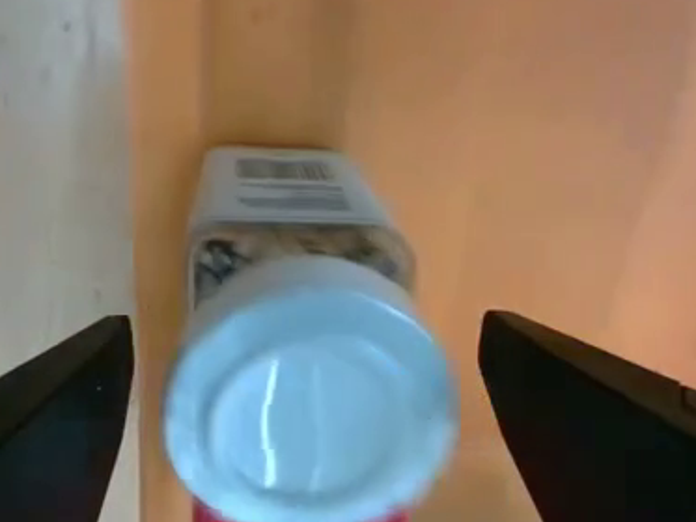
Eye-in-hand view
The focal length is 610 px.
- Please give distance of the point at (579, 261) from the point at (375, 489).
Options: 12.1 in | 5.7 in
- 5.7 in
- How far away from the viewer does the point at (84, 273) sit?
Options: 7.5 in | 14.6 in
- 7.5 in
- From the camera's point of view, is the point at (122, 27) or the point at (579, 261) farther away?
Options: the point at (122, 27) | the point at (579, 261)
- the point at (579, 261)
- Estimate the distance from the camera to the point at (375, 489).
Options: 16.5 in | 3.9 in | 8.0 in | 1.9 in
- 3.9 in
